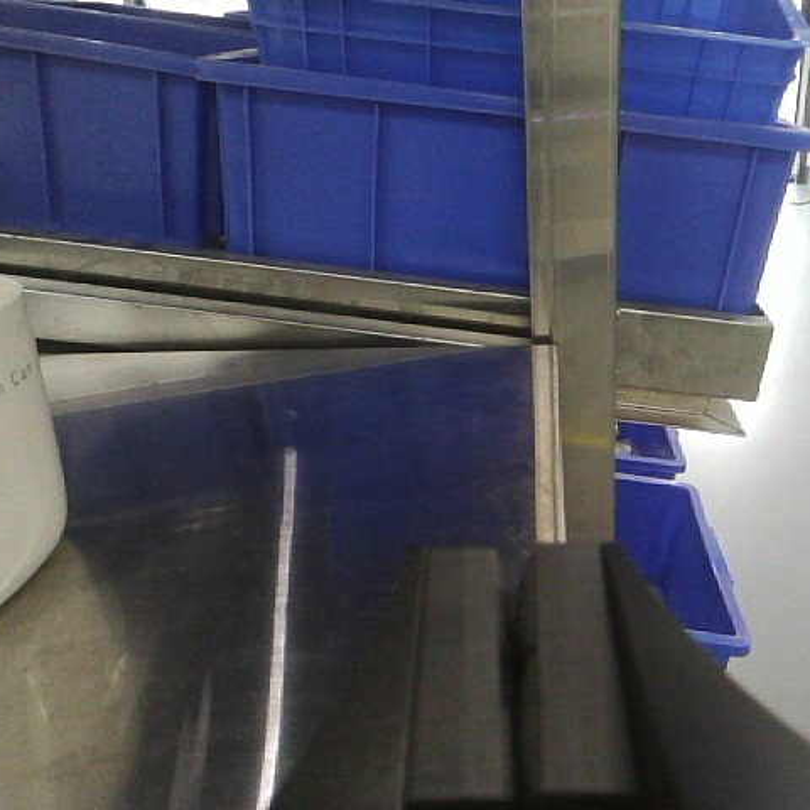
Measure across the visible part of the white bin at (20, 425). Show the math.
Physical size: about 12.8 cm
Edge pixels: (20, 284), (20, 588)
Size in the image = 588 - 284 = 304 px
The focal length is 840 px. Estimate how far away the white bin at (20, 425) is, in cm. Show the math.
Depth = focal length * physical size / size in the image = 840 * 12.8 / 304 = 35.4 cm
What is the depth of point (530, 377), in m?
0.573
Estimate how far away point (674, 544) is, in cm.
130.0
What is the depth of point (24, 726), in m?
0.294
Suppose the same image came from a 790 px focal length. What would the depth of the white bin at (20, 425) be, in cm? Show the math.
Depth = focal length * physical size / size in the image = 790 * 12.8 / 304 = 33.3 cm
